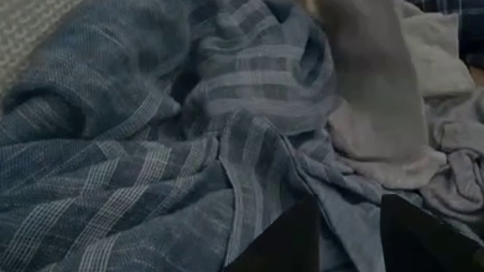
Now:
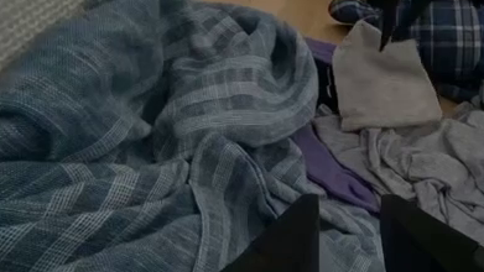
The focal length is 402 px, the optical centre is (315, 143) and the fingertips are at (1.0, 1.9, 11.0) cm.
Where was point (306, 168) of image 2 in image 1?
[333, 146]
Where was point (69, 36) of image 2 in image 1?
[95, 14]
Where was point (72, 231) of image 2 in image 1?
[110, 206]
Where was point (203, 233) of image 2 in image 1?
[237, 206]
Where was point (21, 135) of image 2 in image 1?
[55, 113]
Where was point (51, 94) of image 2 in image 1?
[81, 72]
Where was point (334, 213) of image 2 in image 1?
[366, 186]
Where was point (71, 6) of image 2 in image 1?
out of view
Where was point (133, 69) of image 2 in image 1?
[159, 46]
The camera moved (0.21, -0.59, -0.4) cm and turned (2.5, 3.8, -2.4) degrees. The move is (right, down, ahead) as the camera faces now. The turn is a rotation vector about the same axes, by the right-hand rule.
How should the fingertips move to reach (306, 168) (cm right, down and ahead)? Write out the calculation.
Match in image 1: (333, 146)
Lens distortion: small
With the camera's turn undone = (333, 146) rotated by (-2.5, -3.8, 2.4) degrees = (306, 164)
Disparity in y = 164 - 168 = -4 px, too small to triangulate
Depth by eye ≈ 28.3 cm
Right of the camera = (x - centre x) · depth / focal length = (306 - 315) · 28.3 / 402 = -0.6 cm
Down from the camera = (y - centre y) · depth / focal length = (168 - 143) · 28.3 / 402 = 1.8 cm
From the fingertips = (right, down, depth) - fingertips = (-0.6, 1.8, 28.3) - (1.0, 1.9, 11.0) = (-1.6, -0.1, 17.3) cm
Between the fingers? no
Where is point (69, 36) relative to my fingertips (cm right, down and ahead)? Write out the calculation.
Match in image 1: (95, 14)
Lens distortion: small
With the camera's turn undone = (95, 14) rotated by (-2.5, -3.8, 2.4) degrees = (68, 19)
Disparity in y = 19 - 36 = -17 px
Pixels from centre = 19 - 143 = -124 px
Depth = (focal length · move down - pixels from centre · move ahead) / disparity = (402 · (-0.59) - (-124) · (-0.4)) / (-17) = (-237.18 - 49.6) / (-17) = -286.78 / (-17) = 16.9 cm
Right of the camera = (x - centre x) · depth / focal length = (69 - 315) · 16.9 / 402 = -10.3 cm
Down from the camera = (y - centre y) · depth / focal length = (36 - 143) · 16.9 / 402 = -4.5 cm
From the fingertips = (right, down, depth) - fingertips = (-10.3, -4.5, 16.9) - (1.0, 1.9, 11.0) = (-11.3, -6.4, 5.9) cm
Between the fingers? no
